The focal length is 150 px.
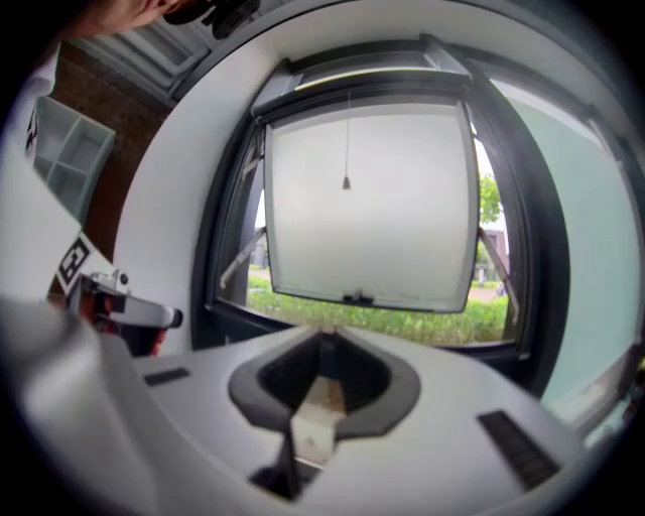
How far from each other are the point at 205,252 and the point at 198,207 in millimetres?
155

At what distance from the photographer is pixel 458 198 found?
0.40 metres

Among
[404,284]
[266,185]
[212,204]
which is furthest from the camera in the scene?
[266,185]

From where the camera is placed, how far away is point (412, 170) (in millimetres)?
442

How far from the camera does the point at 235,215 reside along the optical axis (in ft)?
1.64

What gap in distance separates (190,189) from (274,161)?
373mm

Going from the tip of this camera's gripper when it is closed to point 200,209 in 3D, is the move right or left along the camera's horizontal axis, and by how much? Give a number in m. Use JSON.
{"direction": "left", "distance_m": 0.417}

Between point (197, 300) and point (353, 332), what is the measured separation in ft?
1.74

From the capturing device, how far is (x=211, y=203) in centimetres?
42.8

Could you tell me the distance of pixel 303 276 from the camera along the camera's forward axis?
0.66m

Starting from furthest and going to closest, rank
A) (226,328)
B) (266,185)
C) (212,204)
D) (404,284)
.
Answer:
(266,185)
(404,284)
(212,204)
(226,328)

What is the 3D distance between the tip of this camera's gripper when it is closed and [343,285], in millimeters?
505

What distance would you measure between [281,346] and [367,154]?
60.3cm

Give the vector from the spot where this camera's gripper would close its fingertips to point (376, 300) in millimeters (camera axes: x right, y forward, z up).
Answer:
(194, 431, -123)

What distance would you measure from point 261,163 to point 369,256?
60.6cm

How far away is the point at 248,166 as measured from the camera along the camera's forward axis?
51.2 centimetres

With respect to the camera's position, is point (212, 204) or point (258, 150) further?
point (258, 150)

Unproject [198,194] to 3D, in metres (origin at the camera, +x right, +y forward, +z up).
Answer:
(-0.427, 0.397, 0.198)

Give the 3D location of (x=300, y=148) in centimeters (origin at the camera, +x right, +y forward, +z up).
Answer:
(-10.7, 55.7, 43.9)

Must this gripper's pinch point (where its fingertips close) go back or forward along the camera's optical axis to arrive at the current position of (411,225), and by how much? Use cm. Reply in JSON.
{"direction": "forward", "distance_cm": 37.2}

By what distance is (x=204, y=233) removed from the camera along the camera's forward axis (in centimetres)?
41.7

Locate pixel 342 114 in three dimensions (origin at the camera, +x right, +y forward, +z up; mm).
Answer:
(62, 475, 552)

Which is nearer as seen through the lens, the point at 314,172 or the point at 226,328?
the point at 226,328

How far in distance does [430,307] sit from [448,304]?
80 mm

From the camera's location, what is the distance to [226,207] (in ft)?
1.43

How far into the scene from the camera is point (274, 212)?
64.8cm

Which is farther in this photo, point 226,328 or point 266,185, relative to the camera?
point 266,185
